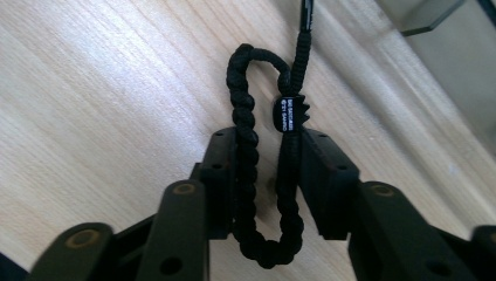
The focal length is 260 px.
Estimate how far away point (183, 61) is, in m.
0.100
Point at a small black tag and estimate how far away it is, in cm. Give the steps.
Pixel: (290, 116)
Endpoints: (290, 97), (290, 131)
Apparent size = 131 - 97 = 34 px
Physical size ≈ 1.2 cm
Depth = focal length × physical size / apparent size = 260 × 1.2 / 34 = 9.2 cm
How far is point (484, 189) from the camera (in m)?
0.112
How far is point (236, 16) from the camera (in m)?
0.095
